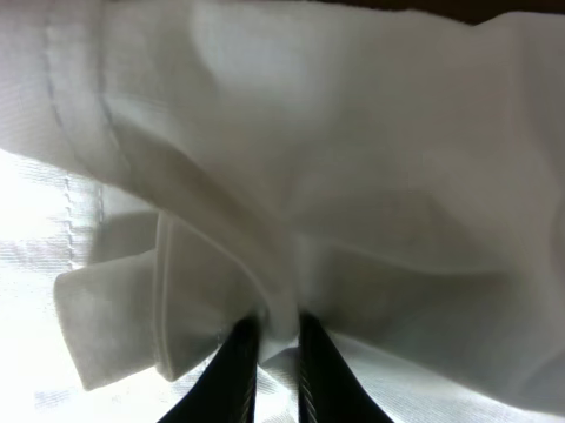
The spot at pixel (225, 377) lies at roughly 6cm from the camera.
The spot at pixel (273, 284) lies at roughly 10cm from the camera.
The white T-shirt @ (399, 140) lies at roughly 9cm from the camera.
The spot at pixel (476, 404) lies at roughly 11cm from the camera.
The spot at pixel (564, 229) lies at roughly 9cm from the camera.
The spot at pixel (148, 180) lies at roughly 9cm from the camera.
